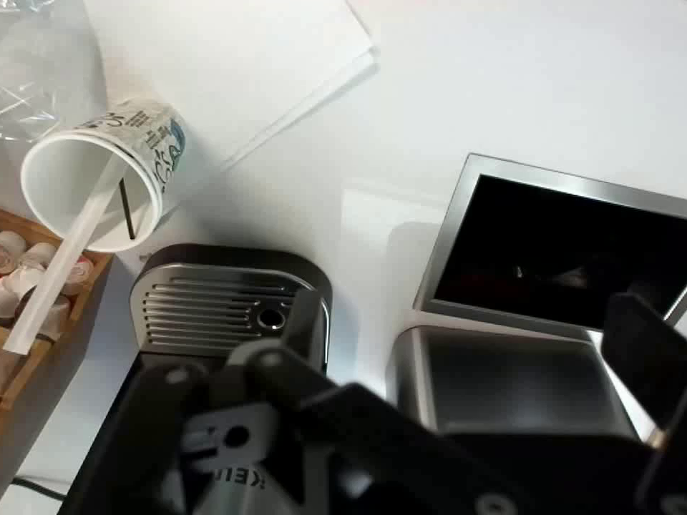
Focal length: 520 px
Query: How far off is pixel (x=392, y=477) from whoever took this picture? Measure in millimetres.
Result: 77 millimetres.
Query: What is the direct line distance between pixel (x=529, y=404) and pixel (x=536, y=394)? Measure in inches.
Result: 0.7 inches.
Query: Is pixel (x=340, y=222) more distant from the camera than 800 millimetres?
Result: No.
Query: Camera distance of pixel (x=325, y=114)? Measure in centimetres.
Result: 44.2 centimetres.
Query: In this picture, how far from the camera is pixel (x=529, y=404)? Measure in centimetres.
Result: 51.9 centimetres.
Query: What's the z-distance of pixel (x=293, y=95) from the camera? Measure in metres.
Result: 0.433 metres.
